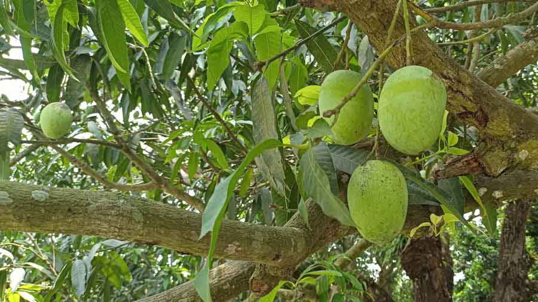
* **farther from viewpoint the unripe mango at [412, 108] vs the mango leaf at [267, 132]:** The mango leaf.
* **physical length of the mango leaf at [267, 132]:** 16.3 cm.
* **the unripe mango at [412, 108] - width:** 7.8 cm.
